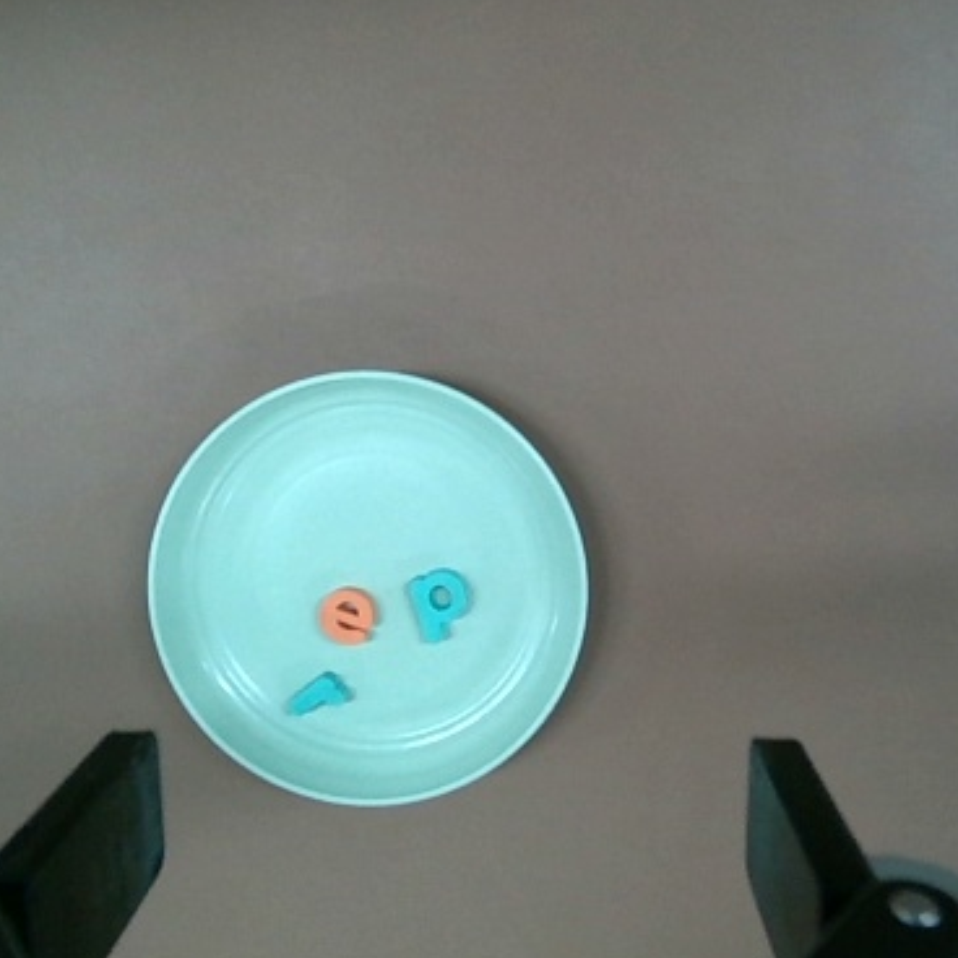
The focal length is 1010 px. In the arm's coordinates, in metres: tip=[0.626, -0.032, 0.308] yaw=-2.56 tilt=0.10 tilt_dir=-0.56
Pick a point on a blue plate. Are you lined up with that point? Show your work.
Blue plate: at (376, 482)
Spot straight below the gripper: (527, 506)
Error right in the picture ≈ -0.069 m
Error up in the picture ≈ 0.011 m
Picture right, in the arm's axes = (cos(yaw), sin(yaw)) = (cos(-2.56), sin(-2.56)) = (-0.836, -0.549)
Picture up, in the arm's axes = (-sin(yaw), cos(yaw)) = (0.549, -0.836)
Move = error right × picture right + error up × picture up = -0.069 × (-0.836, -0.549) + 0.011 × (0.549, -0.836) = (0.064, 0.029) m
Target = tip + move = (0.626, -0.032) + (0.064, 0.029) = (0.690, -0.003) m
Distance to move = √(0.064² + 0.029²) = 0.070 m
Lined up (within 0.02 m)? 0.070 ≥ 0.02, so no
